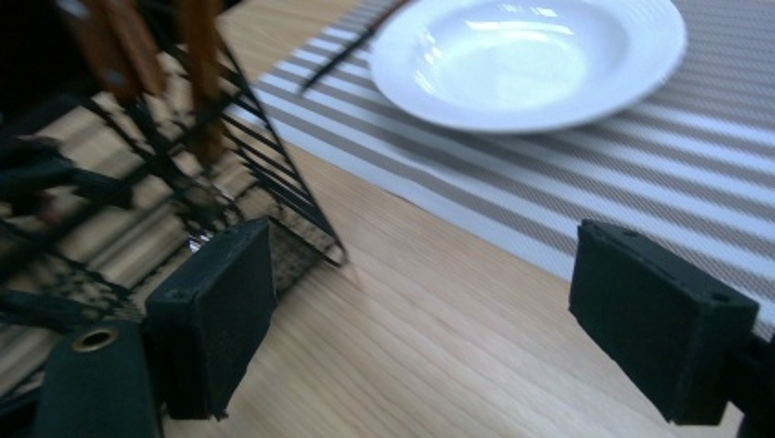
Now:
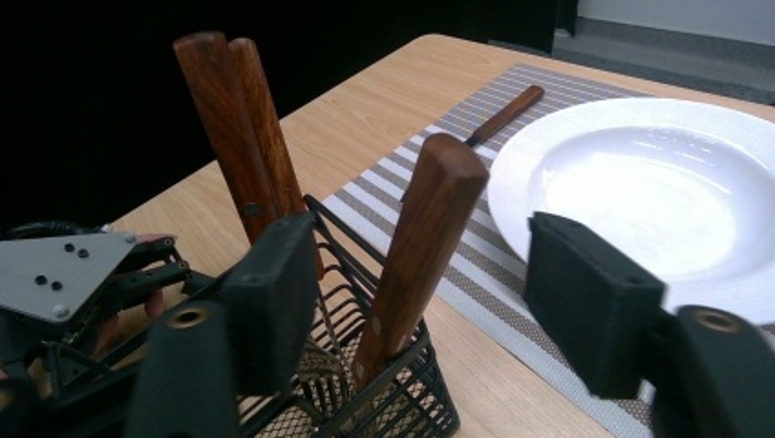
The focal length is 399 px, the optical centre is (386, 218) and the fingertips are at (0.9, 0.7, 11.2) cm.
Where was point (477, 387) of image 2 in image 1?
[366, 227]
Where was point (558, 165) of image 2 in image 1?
[436, 36]
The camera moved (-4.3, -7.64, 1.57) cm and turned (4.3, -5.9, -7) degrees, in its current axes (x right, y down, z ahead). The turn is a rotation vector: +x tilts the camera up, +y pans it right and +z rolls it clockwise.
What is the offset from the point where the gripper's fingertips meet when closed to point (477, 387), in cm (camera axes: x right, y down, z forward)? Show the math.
Same point in image 1: (366, 227)
Lens distortion: small
Corrected for the turn = (366, 227) rotated by (-4.3, 5.9, 7) degrees = (404, 257)
Parallax in y = 257 − 387 = -130 px
Pixels from centre = 257 − 218 = 39 px
Depth = (focal length × move down − pixels from centre × move ahead) / parallax = (399 × (-7.64) − 39 × 1.57) / (-130) = (-3048.36 − 61.23) / (-130) = -3109.59 / (-130) = 23.9 cm
Right of the camera = (x − centre x) × depth / focal length = (477 − 386) × 23.9 / 399 = 5.5 cm
Down from the camera = (y − centre y) × depth / focal length = (387 − 218) × 23.9 / 399 = 10.1 cm
Offset = (right, down, depth) − fingertips = (5.5, 10.1, 23.9) − (0.9, 0.7, 11.2) = (4.6, 9.4, 12.7) cm
Would closing now pinch that exact spot? no
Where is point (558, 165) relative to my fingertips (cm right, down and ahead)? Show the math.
Same point in image 1: (436, 36)
Lens distortion: small
Corrected for the turn = (436, 36) rotated by (-4.3, 5.9, 7) degrees = (496, 77)
Parallax in y = 77 − 165 = -88 px
Pixels from centre = 77 − 218 = -141 px
Depth = (focal length × move down − pixels from centre × move ahead) / parallax = (399 × (-7.64) − (-141) × 1.57) / (-88) = (-3048.36 − (-221.37)) / (-88) = -2826.99 / (-88) = 32.1 cm
Right of the camera = (x − centre x) × depth / focal length = (558 − 386) × 32.1 / 399 = 13.8 cm
Down from the camera = (y − centre y) × depth / focal length = (165 − 218) × 32.1 / 399 = -4.3 cm
Offset = (right, down, depth) − fingertips = (13.8, -4.3, 32.1) − (0.9, 0.7, 11.2) = (12.9, -5.0, 20.9) cm
Would closing now pinch that exact spot? no
